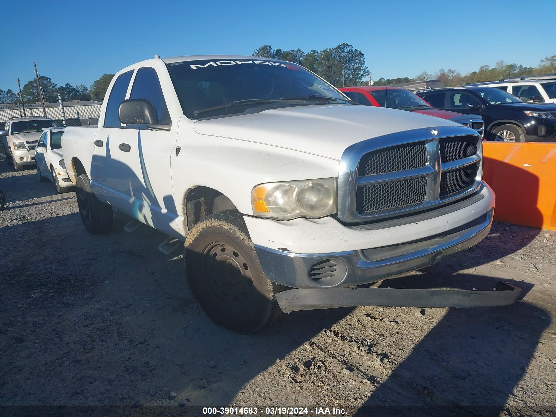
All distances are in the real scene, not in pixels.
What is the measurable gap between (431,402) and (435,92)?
10.1m

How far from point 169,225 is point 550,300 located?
124 inches

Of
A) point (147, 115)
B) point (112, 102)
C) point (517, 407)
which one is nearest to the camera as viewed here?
point (517, 407)

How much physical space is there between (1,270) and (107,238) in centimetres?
131

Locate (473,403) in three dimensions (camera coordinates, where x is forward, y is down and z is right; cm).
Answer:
(231, 106, 107)

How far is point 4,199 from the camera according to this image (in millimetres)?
8875

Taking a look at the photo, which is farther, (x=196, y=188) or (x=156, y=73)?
(x=156, y=73)

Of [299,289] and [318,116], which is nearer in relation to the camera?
[299,289]

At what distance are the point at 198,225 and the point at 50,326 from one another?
5.35 ft

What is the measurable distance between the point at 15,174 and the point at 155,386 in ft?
52.5

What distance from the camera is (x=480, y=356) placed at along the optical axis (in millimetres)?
2717

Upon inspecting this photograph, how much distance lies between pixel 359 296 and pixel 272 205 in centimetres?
75

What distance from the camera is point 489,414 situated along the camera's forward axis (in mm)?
2229

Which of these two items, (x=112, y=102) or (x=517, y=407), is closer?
(x=517, y=407)

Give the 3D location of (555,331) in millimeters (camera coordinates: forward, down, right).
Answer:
(2939, 850, 1919)

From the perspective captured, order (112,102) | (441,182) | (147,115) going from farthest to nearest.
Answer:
(112,102) → (147,115) → (441,182)

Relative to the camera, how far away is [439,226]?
8.56 feet

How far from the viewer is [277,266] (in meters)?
2.43

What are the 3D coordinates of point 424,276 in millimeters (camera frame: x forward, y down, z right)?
(3910, 625, 1344)

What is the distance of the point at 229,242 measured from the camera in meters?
2.80

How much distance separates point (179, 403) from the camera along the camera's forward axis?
2.47 m

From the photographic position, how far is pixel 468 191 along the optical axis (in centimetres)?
303

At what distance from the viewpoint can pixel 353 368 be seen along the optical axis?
2.69 metres
